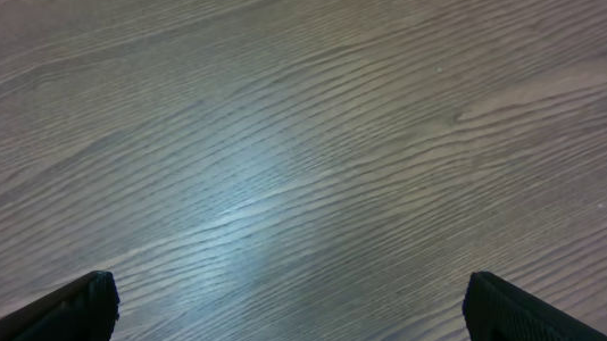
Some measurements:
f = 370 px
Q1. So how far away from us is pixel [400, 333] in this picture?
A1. 0.360 m.

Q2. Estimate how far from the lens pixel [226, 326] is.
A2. 0.347 m.

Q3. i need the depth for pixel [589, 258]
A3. 0.388 m.

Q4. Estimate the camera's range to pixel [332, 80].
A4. 0.399 m.

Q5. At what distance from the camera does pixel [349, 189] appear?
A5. 0.379 m.

